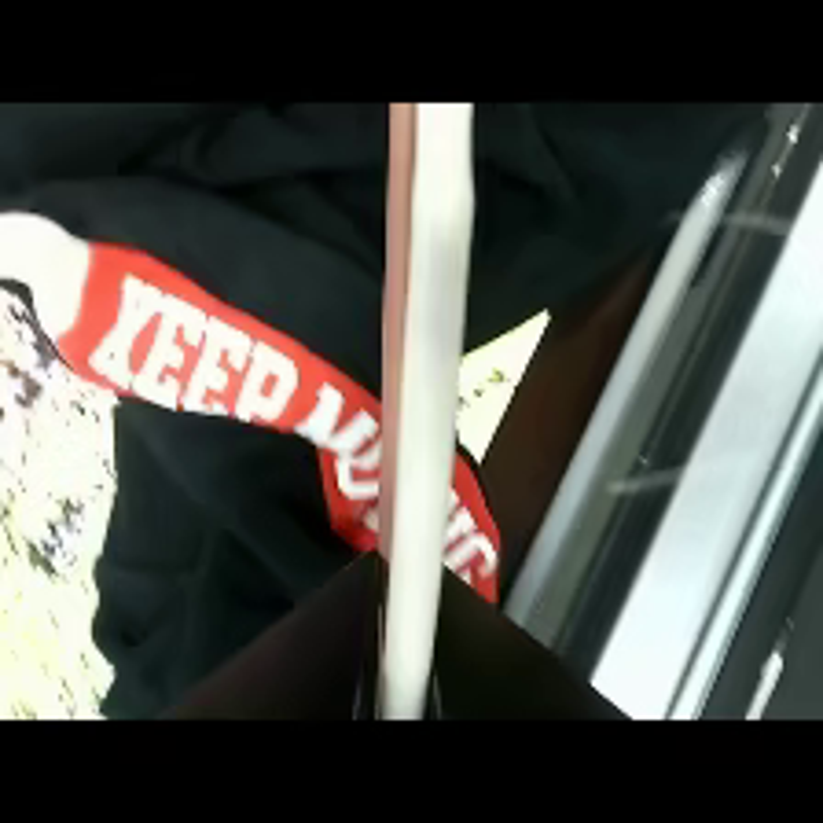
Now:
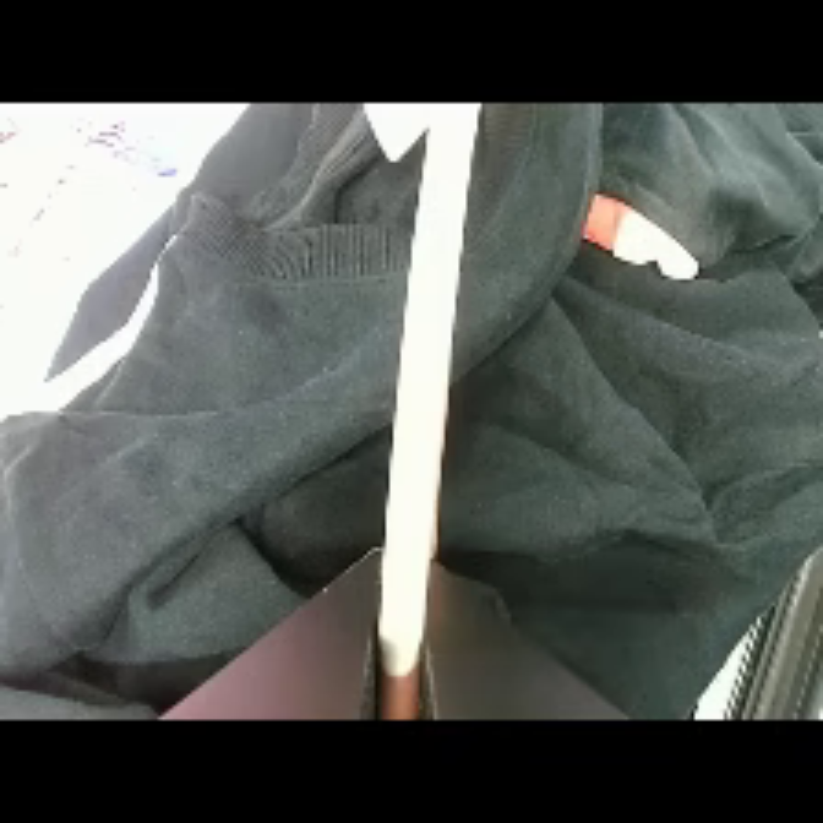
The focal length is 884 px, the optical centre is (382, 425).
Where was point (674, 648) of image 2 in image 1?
[672, 147]
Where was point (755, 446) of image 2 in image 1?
out of view
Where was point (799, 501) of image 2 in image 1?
out of view
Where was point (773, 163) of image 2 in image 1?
out of view
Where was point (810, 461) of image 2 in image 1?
out of view
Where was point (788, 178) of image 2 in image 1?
out of view
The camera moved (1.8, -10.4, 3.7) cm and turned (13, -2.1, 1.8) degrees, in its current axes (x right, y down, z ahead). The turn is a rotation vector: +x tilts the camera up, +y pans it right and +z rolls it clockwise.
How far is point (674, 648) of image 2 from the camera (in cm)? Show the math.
In image 1: (672, 147)
Lens distortion: small
Corrected for the turn = (672, 147) rotated by (-13, 2.1, -1.8) degrees = (689, 345)
Disparity in y = 345 - 648 = -303 px
Pixels from centre = 345 - 425 = -80 px
Depth = (focal length * move down - pixels from centre * move ahead) / disparity = (884 * (-10.4) - (-80) * 3.7) / (-303) = (-9193.6 - (-296)) / (-303) = -8897.6 / (-303) = 29.4 cm
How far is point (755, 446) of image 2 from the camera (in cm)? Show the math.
In image 1: out of view, so can't triangulate
Depth ≈ 29.5 cm
